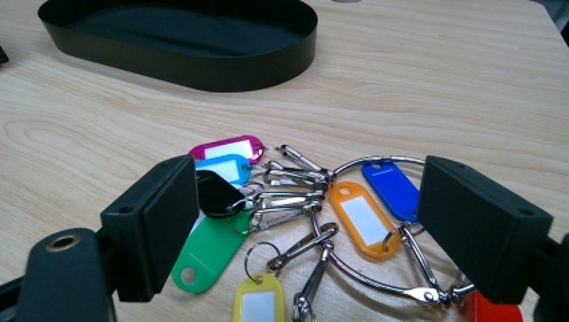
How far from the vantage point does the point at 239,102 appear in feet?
0.740

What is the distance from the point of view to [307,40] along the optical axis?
9.55 inches

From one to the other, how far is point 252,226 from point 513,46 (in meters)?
0.332

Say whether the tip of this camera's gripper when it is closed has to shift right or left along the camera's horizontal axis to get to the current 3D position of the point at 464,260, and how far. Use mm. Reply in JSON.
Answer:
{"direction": "right", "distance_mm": 39}

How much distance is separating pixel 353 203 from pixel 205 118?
0.400 feet

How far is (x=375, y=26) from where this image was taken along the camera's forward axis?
0.334 m

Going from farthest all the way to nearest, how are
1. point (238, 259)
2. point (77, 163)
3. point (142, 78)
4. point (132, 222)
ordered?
point (142, 78)
point (77, 163)
point (238, 259)
point (132, 222)

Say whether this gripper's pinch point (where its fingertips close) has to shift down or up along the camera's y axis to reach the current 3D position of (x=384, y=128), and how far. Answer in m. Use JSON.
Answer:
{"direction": "up", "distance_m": 0.030}

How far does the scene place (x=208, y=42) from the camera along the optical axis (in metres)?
0.301

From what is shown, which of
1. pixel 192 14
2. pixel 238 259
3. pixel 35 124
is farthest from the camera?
pixel 192 14

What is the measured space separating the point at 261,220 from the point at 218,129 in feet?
0.276

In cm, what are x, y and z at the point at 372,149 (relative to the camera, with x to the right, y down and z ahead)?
(5.7, -0.7, 18.9)

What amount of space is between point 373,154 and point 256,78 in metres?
0.109

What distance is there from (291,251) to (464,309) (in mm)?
75

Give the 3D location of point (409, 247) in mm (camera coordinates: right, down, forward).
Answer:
(57, 40, 132)

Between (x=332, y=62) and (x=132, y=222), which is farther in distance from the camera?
(x=332, y=62)

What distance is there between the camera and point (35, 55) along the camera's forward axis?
0.283 metres

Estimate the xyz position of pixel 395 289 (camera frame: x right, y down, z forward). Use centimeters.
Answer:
(4.5, 5.2, 11.7)

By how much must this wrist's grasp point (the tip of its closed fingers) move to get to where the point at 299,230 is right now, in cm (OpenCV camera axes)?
(-0.1, 2.8, 3.5)

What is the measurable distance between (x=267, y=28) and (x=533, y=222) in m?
0.313

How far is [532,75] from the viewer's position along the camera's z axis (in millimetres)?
255

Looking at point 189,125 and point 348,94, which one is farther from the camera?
point 348,94

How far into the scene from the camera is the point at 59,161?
0.183 metres

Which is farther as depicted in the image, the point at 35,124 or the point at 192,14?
the point at 192,14

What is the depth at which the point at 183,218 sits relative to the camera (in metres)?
0.084

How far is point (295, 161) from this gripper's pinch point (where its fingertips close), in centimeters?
6.3

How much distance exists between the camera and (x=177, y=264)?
0.122m
